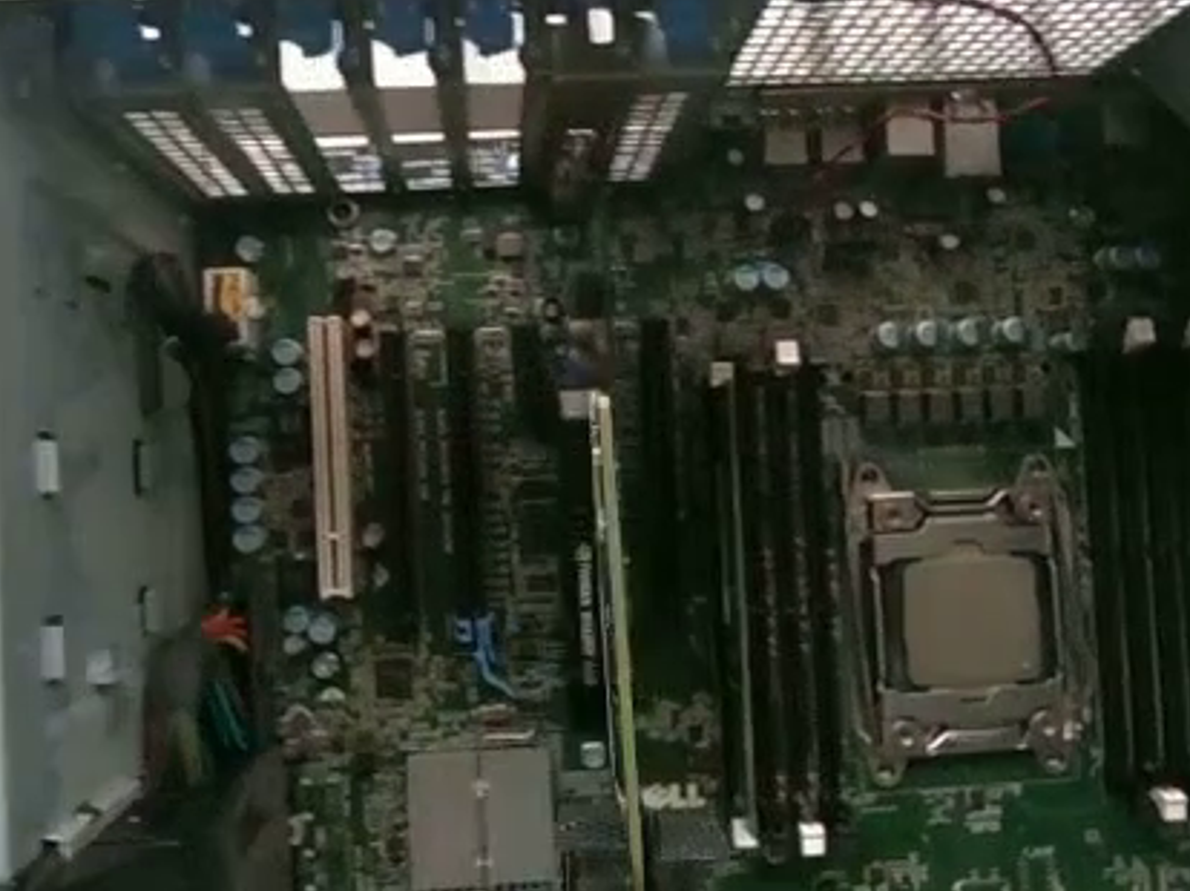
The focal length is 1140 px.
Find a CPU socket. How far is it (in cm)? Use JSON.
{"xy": [961, 567], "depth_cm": 36.0}
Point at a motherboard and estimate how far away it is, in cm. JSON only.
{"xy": [892, 682], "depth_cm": 36.0}
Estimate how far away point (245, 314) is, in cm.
33.7
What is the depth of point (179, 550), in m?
0.33
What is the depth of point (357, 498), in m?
0.35
